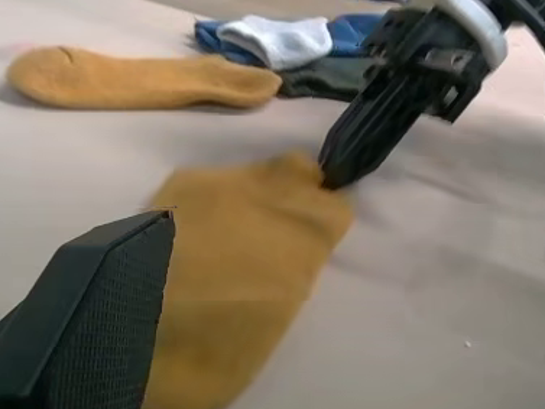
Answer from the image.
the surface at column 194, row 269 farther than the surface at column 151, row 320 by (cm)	14.7
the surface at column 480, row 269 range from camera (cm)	26.2
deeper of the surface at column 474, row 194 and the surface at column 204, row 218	surface at column 474, row 194
